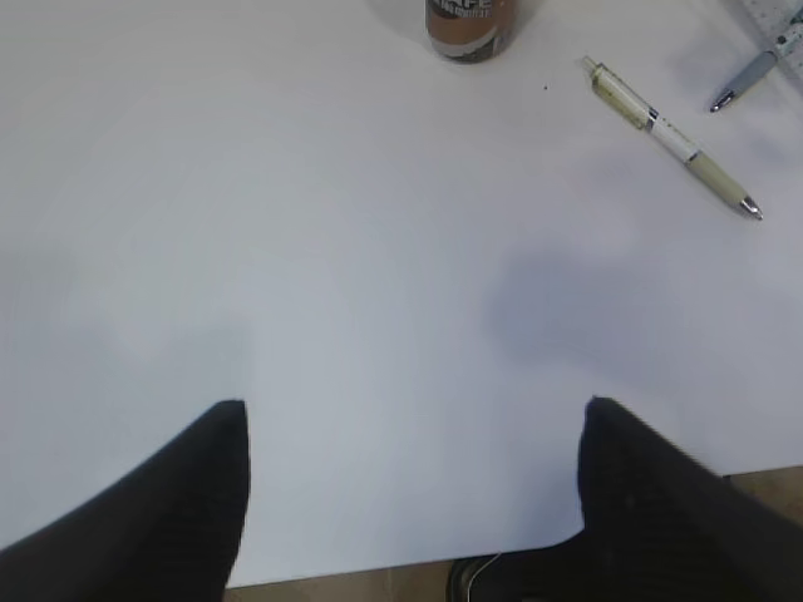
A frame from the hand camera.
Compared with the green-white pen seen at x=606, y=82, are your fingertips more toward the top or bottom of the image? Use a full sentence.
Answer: The fingertips are closer to the bottom edge than the green-white pen seen at x=606, y=82.
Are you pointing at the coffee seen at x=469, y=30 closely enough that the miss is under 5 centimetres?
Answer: no
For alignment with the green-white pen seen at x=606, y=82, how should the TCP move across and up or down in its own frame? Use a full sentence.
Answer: In the gripper's own frame, pointing the fingers straight at the green-white pen seen at x=606, y=82 calls for a shift of 12.6 centimetres to the right and 4.9 centimetres up.
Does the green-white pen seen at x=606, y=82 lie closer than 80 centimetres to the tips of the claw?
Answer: yes
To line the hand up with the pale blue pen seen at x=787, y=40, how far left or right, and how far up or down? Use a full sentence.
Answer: The in-plane displacement between the gripper axis and the pale blue pen seen at x=787, y=40 amounts to 24.2 centimetres to the right and 7.3 centimetres up.
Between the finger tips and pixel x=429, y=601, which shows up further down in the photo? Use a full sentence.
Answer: In the photo, pixel x=429, y=601 appears further down.
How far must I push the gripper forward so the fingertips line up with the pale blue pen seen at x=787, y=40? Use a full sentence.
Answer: The approach-axis offset between the TCP and the pale blue pen seen at x=787, y=40 is 32.8 centimetres.
